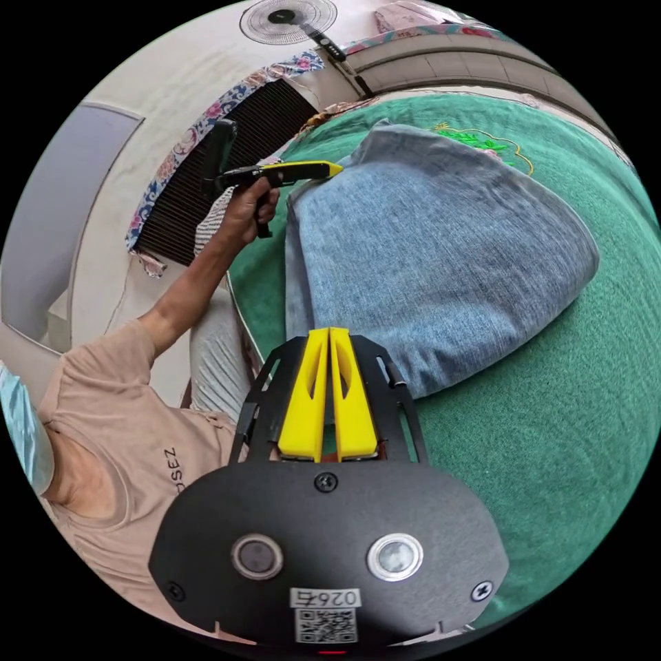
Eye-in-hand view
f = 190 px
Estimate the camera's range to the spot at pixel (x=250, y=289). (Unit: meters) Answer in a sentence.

The scene depth at the spot at pixel (x=250, y=289) is 0.395 m.

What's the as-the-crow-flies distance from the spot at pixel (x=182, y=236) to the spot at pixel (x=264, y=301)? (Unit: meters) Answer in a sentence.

The spot at pixel (x=264, y=301) lies at a distance from the spot at pixel (x=182, y=236) of about 1.207 m.

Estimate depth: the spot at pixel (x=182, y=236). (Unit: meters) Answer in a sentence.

The spot at pixel (x=182, y=236) lies at roughly 0.957 m from the camera.

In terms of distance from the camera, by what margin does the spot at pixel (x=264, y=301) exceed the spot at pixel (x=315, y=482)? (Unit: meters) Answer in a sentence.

Behind the spot at pixel (x=315, y=482), at a greater camera distance, sits the spot at pixel (x=264, y=301), by 0.309 m.

